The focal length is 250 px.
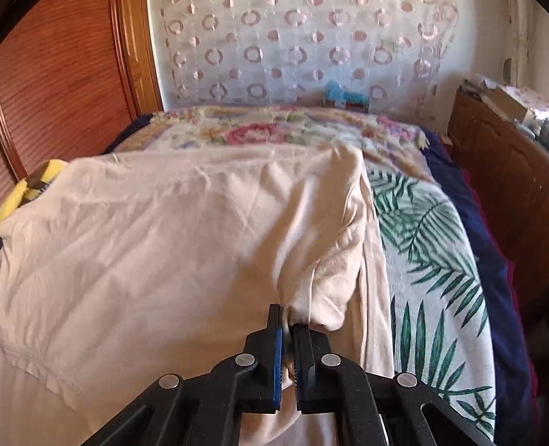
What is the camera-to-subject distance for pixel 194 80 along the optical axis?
1.793 metres

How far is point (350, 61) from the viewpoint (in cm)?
150.9

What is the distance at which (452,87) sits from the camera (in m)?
1.363

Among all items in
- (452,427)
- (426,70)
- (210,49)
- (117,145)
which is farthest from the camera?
(210,49)

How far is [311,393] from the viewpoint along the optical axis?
0.195 ft

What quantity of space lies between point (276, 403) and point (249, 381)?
12mm

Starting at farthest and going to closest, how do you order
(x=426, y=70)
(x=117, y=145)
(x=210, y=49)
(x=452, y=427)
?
(x=210, y=49)
(x=426, y=70)
(x=117, y=145)
(x=452, y=427)

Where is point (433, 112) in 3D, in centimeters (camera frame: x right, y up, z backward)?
(128.0, 95.3, -157.0)

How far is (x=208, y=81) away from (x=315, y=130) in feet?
4.202

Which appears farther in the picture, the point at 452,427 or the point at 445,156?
the point at 445,156

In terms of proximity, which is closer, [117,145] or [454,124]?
[117,145]

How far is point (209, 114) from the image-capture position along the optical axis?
4.201 feet

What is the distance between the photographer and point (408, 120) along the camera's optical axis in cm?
168.4

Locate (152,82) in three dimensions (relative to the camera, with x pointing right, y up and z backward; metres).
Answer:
(-1.070, 1.267, -1.729)

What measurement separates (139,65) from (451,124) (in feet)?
8.464

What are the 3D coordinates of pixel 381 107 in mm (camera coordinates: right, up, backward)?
(834, 951, -1684)

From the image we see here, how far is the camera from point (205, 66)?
5.562ft

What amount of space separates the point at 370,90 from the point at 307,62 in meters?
0.522

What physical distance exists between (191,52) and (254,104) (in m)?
0.741

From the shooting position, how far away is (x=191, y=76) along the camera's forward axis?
176.8 centimetres

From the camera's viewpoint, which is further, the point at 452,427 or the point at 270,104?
the point at 270,104

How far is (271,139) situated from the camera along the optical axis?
1.068 metres

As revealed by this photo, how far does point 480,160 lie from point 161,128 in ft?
6.255
